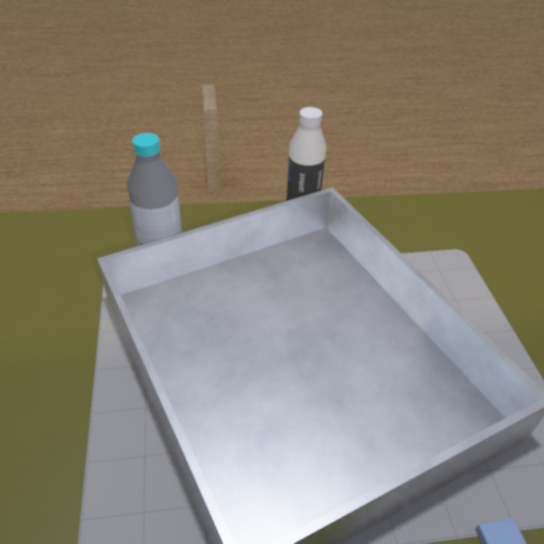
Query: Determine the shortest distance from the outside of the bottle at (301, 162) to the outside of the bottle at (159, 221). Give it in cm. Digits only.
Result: 18
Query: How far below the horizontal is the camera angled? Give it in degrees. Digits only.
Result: 44
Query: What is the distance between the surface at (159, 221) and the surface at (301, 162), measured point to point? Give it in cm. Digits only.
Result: 22
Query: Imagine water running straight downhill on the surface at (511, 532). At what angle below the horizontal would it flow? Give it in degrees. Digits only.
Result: 0
